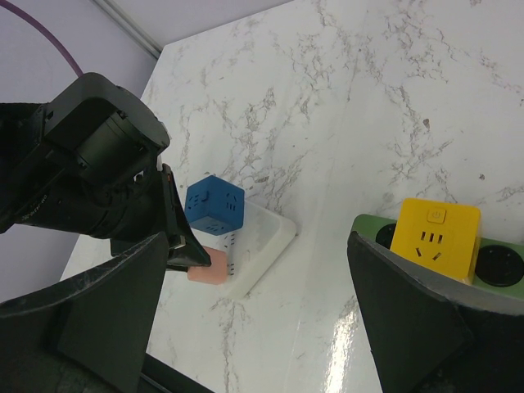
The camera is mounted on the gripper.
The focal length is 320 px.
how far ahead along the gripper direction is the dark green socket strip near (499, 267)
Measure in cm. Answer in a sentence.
The remaining forward travel before the fingers are even with the dark green socket strip near (499, 267) is 5.0 cm.
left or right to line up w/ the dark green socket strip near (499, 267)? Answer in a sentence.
The dark green socket strip near (499, 267) is positioned to the gripper's right.
